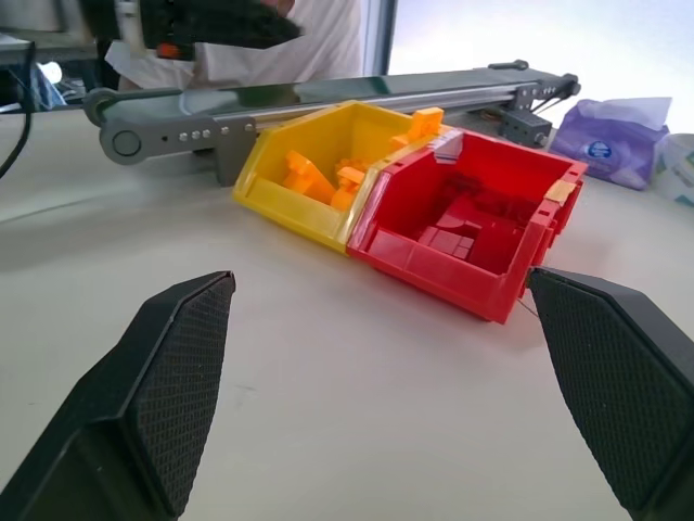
Query: From the camera, how far is the spot at pixel (248, 393)?
Result: 23.2 centimetres
Query: Tell me the distance from the camera to the spot at pixel (497, 121).
Result: 69.3 centimetres
Query: Are the camera and the spot at pixel (164, 411) more than 4 centimetres apart? Answer yes or no.
Result: yes
Query: Tell me the distance from the camera to the spot at pixel (254, 385).
Result: 23.6 centimetres
Query: Can you measure the spot at pixel (523, 249) to the spot at pixel (497, 121)?
Result: 50.2 centimetres
Query: I need to know which is nearer the camera, the spot at pixel (317, 129) or the spot at pixel (523, 249).
Result: the spot at pixel (523, 249)
